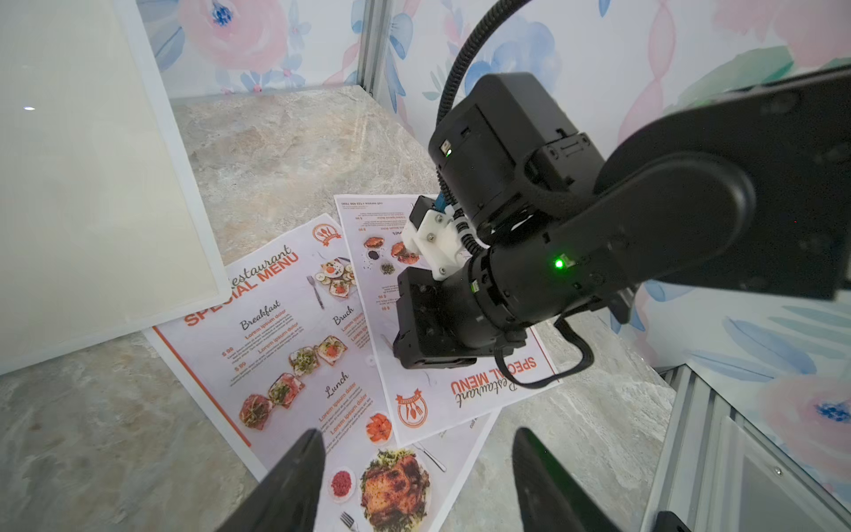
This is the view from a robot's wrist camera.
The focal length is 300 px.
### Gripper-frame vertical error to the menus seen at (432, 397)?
Move the gripper 15.1 cm down.

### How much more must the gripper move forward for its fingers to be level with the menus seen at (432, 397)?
Estimated 14.9 cm.

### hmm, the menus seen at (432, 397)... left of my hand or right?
From what I can see, right.

